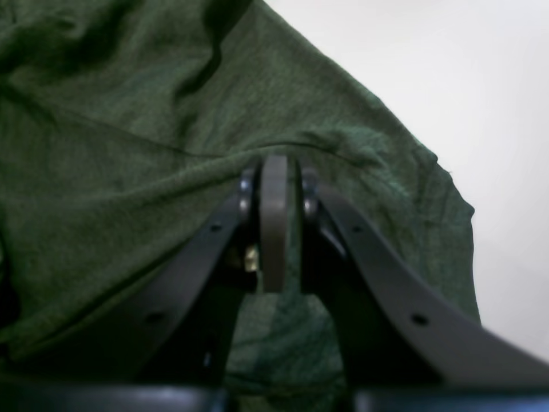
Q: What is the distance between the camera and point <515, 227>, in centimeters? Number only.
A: 16.7
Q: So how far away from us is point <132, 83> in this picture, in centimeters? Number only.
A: 19.5
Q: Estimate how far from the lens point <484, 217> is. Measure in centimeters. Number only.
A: 16.9
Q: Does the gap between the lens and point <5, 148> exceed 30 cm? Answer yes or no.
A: no
